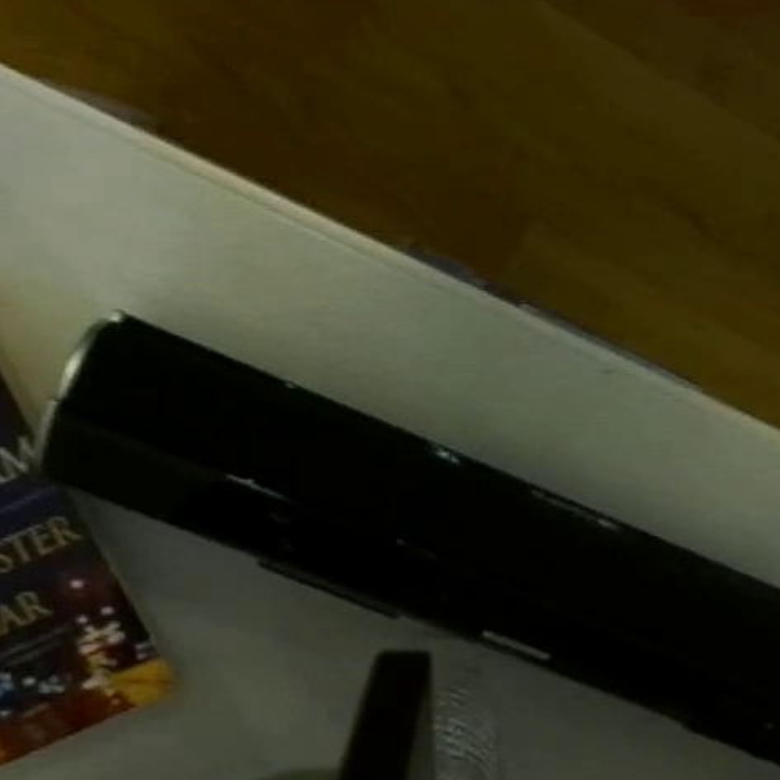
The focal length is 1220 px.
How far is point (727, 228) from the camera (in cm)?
111.1
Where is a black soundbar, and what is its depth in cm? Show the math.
Pixel: (186, 437)
Edge pixels: (537, 661), (597, 513)
Apparent span = √((597 - 537)² + (661 - 513)²) = 160 px
Actual span ≈ 6.8 cm
Distance = focal length · actual span / apparent span = 1220 · 6.8 / 160 = 51.9 cm
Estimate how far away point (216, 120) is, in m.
1.07
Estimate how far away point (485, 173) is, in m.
1.09
